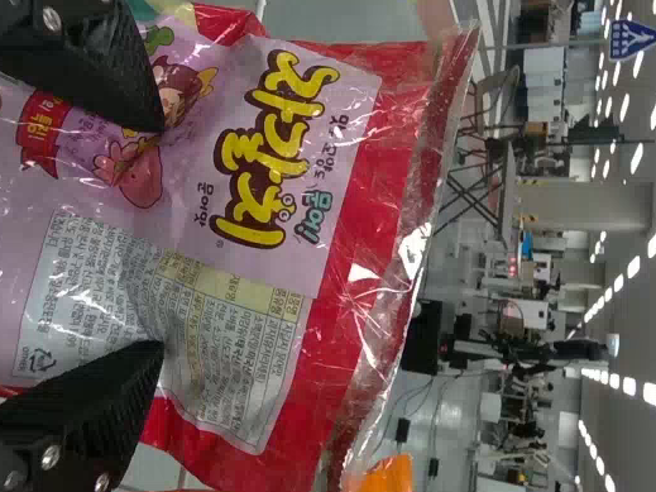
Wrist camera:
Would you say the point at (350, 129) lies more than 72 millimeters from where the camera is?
yes
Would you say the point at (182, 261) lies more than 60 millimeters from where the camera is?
yes
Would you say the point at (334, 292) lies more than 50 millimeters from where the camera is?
yes
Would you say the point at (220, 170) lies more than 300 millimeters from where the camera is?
no
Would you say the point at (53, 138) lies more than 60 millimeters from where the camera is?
yes
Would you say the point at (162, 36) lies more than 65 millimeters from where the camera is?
yes
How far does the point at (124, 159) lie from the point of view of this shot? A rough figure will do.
132 millimeters
